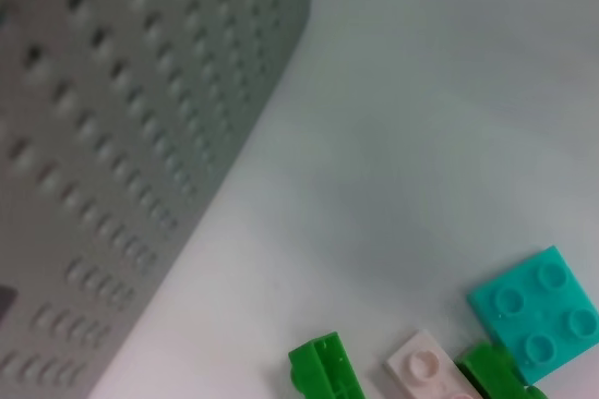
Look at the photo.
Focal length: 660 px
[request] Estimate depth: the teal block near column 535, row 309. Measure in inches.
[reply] The depth is 7.8 in.
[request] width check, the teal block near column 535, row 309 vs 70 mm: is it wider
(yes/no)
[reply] No
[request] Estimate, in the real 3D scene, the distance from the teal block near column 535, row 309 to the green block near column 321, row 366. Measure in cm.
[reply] I get 6.5 cm.
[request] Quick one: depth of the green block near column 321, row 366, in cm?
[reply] I'd estimate 18.9 cm.
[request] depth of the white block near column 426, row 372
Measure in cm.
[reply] That's 19.1 cm.
